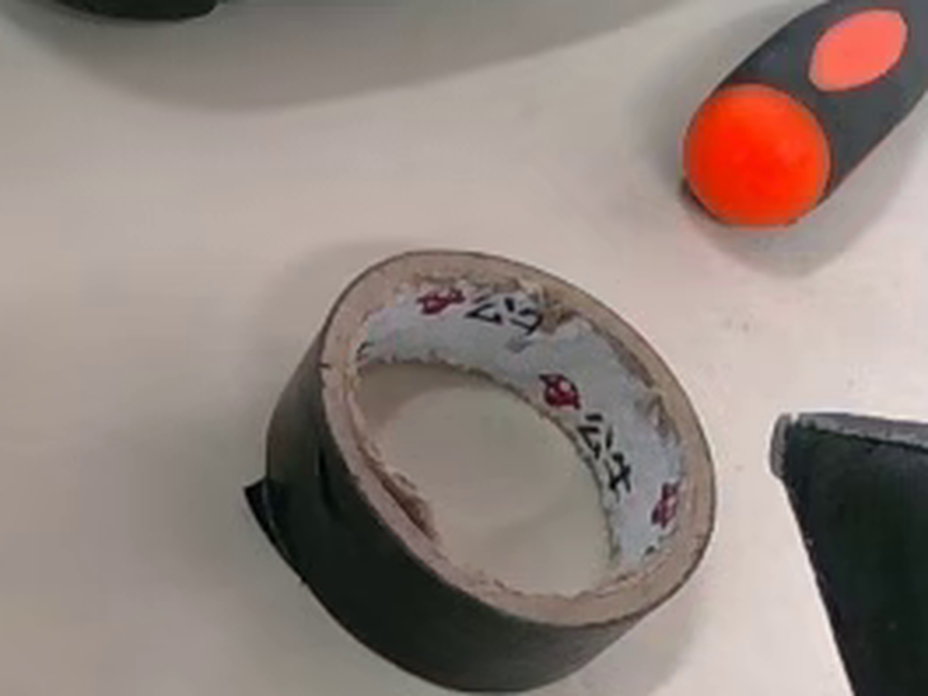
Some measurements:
Tell me if the tape roll would slide into a 0.061 meters opening without touching the sides. Write 1 for yes and 0 for no.
Answer:
1
What's the depth to the tape roll? Measure in meters. Number only.
Answer:
0.150
